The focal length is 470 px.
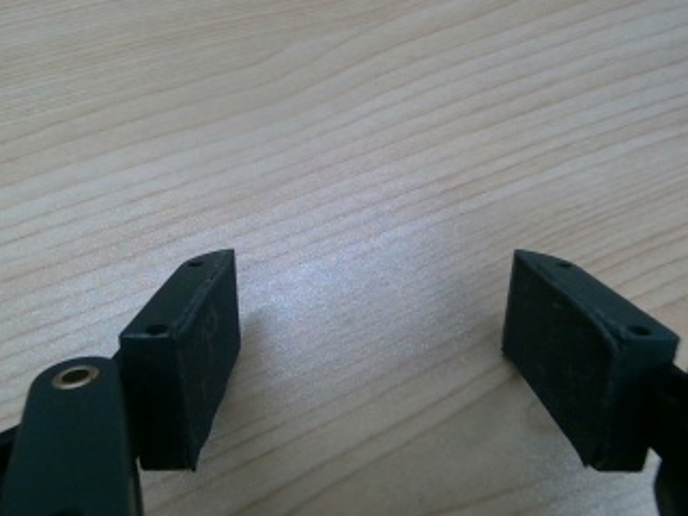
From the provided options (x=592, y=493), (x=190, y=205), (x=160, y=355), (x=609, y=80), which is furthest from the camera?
(x=609, y=80)

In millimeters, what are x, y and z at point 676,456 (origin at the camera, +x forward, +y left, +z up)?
(63, -44, -26)

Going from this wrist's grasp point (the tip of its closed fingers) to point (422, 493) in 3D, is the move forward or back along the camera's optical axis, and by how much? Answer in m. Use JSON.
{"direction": "back", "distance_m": 0.021}

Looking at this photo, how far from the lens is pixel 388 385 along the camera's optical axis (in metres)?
0.102

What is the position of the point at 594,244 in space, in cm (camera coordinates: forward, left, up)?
(12.0, -6.3, 0.4)

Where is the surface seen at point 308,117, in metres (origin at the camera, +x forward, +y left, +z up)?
(0.137, 0.011, 0.042)

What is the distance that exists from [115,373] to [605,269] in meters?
0.110

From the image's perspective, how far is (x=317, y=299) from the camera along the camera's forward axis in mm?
111

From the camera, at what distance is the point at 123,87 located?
142mm

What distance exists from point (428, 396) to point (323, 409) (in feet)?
0.075

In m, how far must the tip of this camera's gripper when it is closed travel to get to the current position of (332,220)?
0.021

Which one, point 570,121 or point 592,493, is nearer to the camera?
point 592,493

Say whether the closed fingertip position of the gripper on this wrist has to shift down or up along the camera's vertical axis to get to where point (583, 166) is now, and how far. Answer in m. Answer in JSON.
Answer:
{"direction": "up", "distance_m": 0.032}

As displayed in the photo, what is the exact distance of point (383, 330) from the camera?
0.108 m

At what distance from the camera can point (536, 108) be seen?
0.140 meters

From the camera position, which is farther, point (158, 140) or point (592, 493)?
point (158, 140)

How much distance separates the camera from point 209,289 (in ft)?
0.249

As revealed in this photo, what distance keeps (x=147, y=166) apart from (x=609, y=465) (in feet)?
0.407

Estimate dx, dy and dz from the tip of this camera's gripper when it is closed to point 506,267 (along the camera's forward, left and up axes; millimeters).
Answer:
(3, -34, 4)

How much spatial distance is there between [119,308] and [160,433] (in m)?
0.052

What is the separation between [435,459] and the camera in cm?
9.5

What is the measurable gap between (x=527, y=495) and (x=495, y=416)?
15mm

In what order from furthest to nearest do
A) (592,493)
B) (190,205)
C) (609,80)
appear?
(609,80) > (190,205) > (592,493)

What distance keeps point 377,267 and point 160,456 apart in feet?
0.214

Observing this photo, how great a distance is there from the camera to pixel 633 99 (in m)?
0.142

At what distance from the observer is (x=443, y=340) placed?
0.351 ft

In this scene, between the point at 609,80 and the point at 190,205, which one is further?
the point at 609,80
